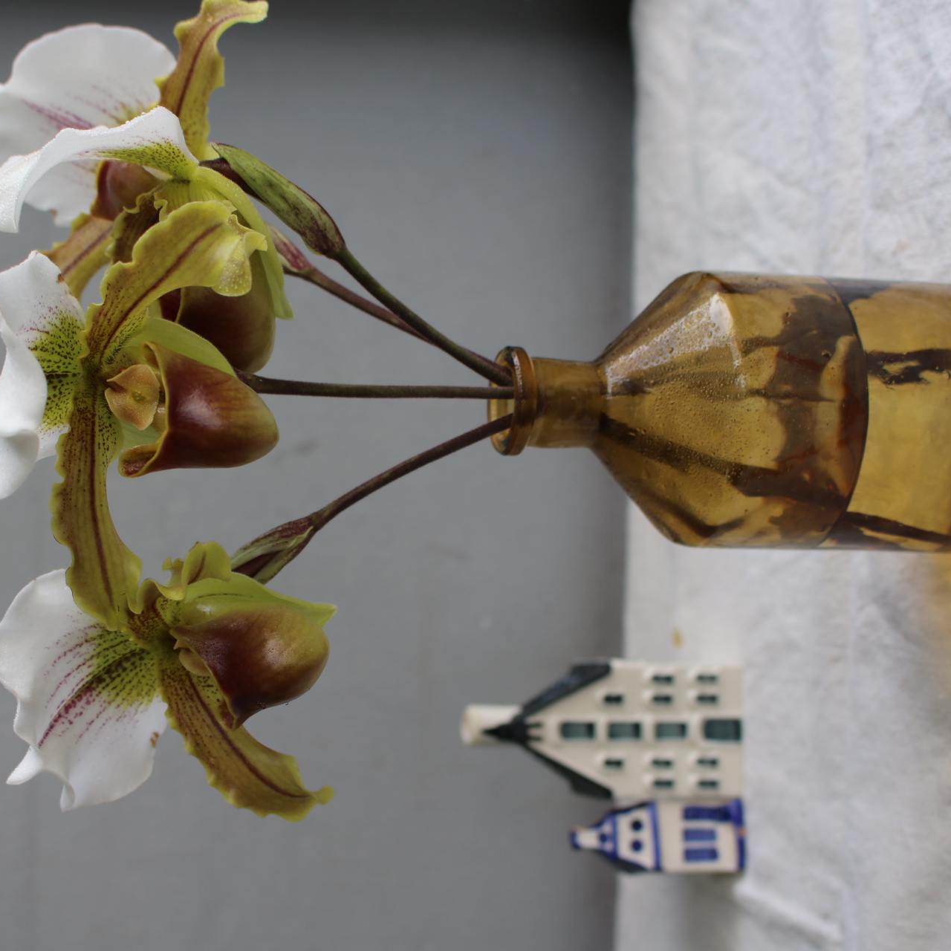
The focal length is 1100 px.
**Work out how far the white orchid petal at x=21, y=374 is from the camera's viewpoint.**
239 mm

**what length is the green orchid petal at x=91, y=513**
59 mm

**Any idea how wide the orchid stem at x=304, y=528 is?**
3 mm

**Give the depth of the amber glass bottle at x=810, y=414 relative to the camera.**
305 mm

